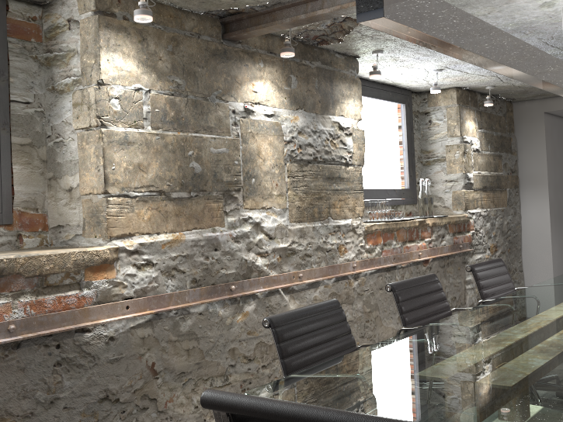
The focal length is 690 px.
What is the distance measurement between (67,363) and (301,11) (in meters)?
1.83

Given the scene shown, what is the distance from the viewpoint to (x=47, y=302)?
2562 millimetres

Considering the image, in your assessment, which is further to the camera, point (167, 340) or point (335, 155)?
point (335, 155)

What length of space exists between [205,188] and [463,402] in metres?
1.86

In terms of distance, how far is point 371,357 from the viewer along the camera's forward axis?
2.22 metres

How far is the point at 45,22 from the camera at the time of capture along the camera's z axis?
118 inches

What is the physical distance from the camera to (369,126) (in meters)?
5.28

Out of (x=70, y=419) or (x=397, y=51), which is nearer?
(x=70, y=419)

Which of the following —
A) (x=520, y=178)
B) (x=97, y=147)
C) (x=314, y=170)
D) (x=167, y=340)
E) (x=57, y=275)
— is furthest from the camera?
(x=520, y=178)

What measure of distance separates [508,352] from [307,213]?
6.13ft

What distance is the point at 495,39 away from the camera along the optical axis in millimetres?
2125

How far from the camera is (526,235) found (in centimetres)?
677

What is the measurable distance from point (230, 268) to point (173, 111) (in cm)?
81

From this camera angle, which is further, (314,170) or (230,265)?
(314,170)

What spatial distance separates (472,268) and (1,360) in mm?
2449

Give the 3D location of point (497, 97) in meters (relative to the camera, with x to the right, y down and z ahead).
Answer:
(2.04, -1.07, 6.44)

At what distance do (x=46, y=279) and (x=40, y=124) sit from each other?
2.58 feet

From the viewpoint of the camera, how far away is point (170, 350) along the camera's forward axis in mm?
3058

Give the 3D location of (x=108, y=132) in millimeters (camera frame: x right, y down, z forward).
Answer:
(-709, -323, 2820)

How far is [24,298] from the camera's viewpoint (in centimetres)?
250

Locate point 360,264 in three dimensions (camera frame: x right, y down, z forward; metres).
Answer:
(0.49, 0.34, 4.30)

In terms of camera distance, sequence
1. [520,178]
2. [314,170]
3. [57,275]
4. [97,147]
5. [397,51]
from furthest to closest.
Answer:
[520,178] → [397,51] → [314,170] → [97,147] → [57,275]

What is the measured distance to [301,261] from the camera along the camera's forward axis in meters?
3.85
